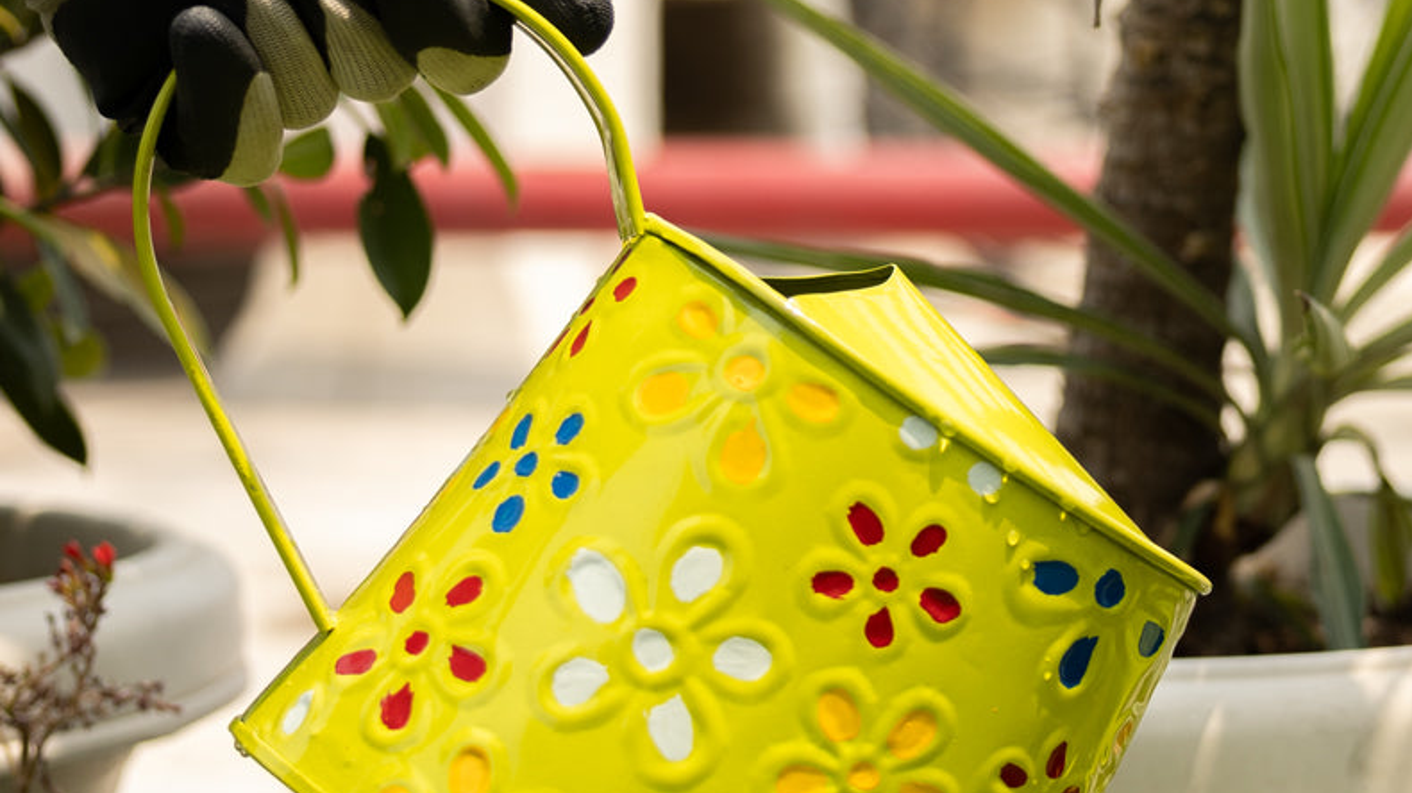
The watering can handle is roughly 4.6 in across.
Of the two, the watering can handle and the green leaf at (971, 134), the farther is the green leaf.
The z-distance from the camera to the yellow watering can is 30.6 in.
